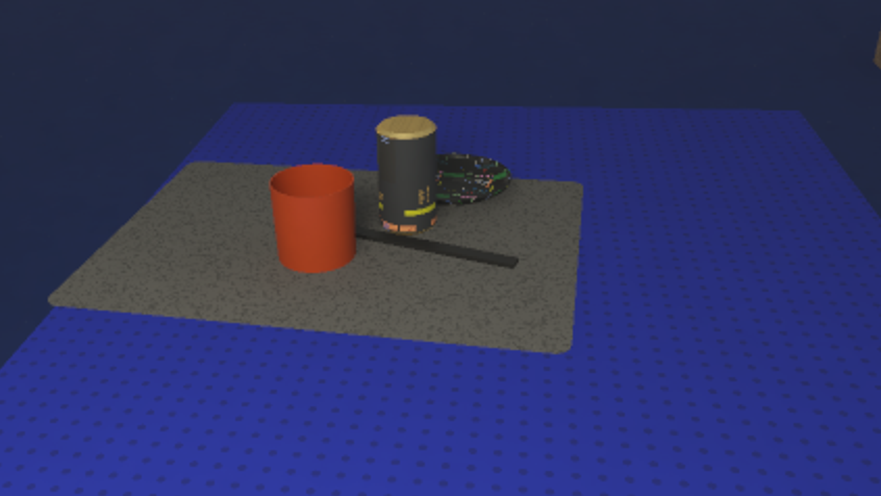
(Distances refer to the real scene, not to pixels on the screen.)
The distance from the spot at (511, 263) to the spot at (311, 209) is 21.7 centimeters.
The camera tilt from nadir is 62 degrees.
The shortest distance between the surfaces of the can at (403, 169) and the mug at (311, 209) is 4.5 centimeters.
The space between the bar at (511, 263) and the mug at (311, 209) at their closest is 0.8 centimeters.
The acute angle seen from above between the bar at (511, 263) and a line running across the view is 23 degrees.
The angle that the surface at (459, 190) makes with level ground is 7 degrees.
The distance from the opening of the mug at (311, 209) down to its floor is 7.9 centimeters.
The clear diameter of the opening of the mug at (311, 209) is 8.6 centimeters.
